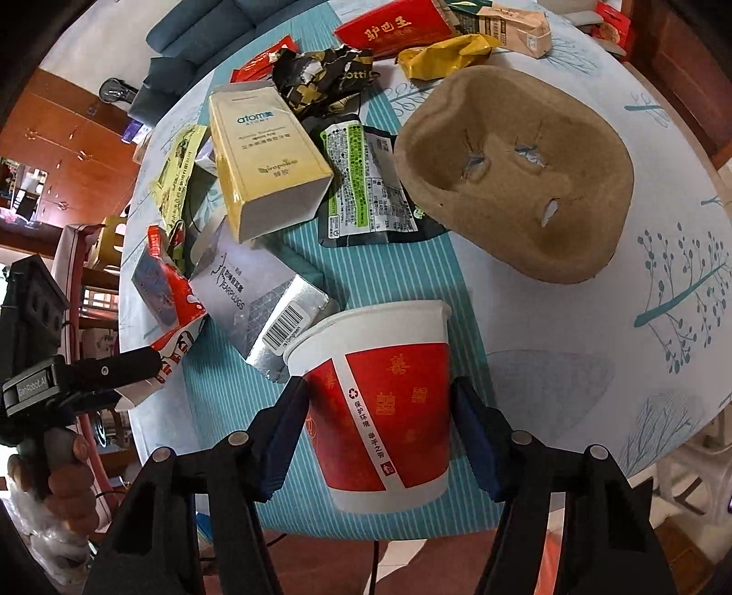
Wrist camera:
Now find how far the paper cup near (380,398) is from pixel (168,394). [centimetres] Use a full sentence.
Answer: A straight line from pixel (168,394) to the paper cup near (380,398) would be 22 cm long.
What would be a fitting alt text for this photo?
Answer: A gripper reaches around a red and white paper cup on a table scattered with empty packaging.
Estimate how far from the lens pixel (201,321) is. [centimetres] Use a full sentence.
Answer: The distance between the camera and pixel (201,321) comes out to 17 cm.
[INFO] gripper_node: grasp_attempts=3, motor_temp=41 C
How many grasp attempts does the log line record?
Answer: The log line records 3 grasp attempts.
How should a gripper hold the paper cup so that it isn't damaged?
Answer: Squeeze gently around its sides
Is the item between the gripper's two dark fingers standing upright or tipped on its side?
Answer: Standing upright
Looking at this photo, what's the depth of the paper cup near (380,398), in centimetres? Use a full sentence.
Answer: The distance between the camera and the paper cup near (380,398) comes out to 9 cm.
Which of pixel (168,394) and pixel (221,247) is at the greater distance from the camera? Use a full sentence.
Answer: Between pixel (168,394) and pixel (221,247), the more distant from the lens is pixel (168,394).
